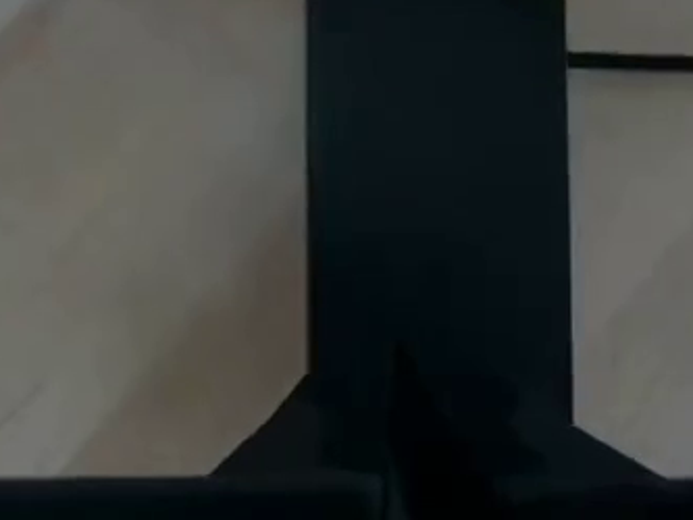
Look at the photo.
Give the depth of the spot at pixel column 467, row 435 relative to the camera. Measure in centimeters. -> 7
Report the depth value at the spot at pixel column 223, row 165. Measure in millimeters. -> 172
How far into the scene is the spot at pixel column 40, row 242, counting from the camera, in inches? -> 7
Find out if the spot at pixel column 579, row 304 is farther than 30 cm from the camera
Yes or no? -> no
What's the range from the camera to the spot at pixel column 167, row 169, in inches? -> 7
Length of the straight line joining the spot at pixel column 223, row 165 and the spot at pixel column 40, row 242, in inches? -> 2
